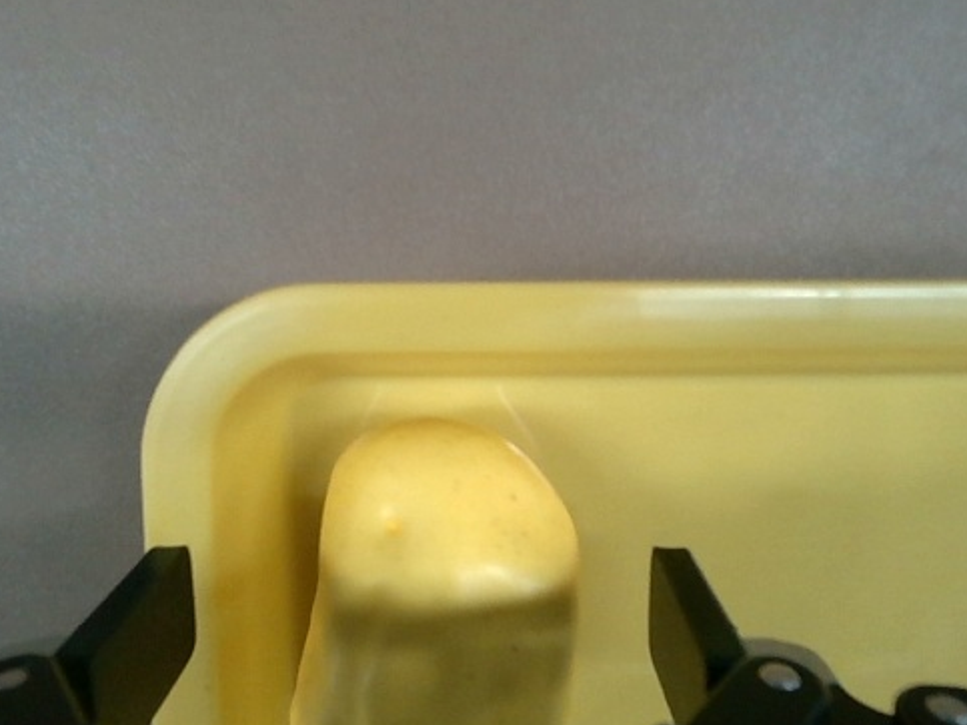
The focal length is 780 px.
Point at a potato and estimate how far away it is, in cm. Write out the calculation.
Position in the image: (449, 585)
Opposite edges: (317, 592), (575, 624)
Apparent span = √((575 − 317)² + (624 − 592)²) = 260 px
True span ≈ 5.5 cm
Depth = focal length × true span / apparent span = 780 × 5.5 / 260 = 16.5 cm
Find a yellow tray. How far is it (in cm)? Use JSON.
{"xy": [627, 319], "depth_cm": 17.1}
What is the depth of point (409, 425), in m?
0.179
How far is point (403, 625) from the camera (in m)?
0.154
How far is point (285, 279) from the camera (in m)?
0.190
